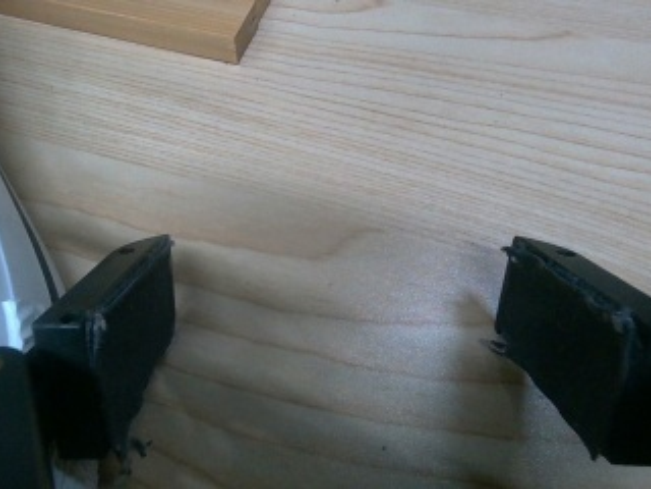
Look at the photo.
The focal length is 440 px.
Between the spot at pixel (x=9, y=241) and the spot at pixel (x=62, y=406), what's closest to the camera?
Answer: The spot at pixel (x=62, y=406)
Can you tell how far the spot at pixel (x=287, y=261) is from the camera in meters?
Answer: 0.112 meters
Estimate how far from the lens the spot at pixel (x=359, y=192) is. Report lengths in meters.
Answer: 0.123 meters
Estimate the camera's range to the spot at pixel (x=308, y=449). Report lengths in meters.
Answer: 0.091 meters
From this vantage point, how far off is the spot at pixel (x=312, y=339) in meters?
Answer: 0.102 meters
Estimate the distance between the camera and the spot at pixel (x=222, y=288). Report lengths in meters.
Answer: 0.107 meters
